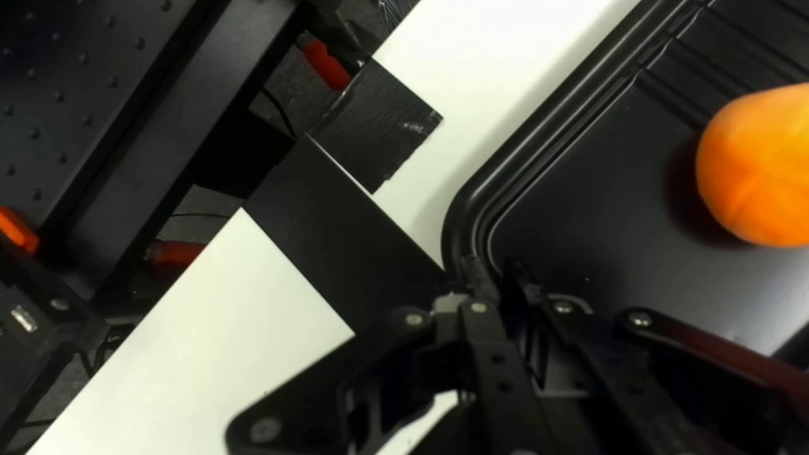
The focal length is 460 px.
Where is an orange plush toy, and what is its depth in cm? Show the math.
Location: (762, 168)
Edge pixels: (751, 93), (751, 243)
Apparent span = 243 - 93 = 150 px
Actual span ~ 5.4 cm
Distance = focal length * actual span / apparent span = 460 * 5.4 / 150 = 16.6 cm
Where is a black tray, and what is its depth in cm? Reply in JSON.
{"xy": [569, 208], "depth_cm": 19.8}
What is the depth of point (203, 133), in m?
0.255
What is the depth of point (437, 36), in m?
0.221
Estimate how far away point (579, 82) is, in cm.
17.7
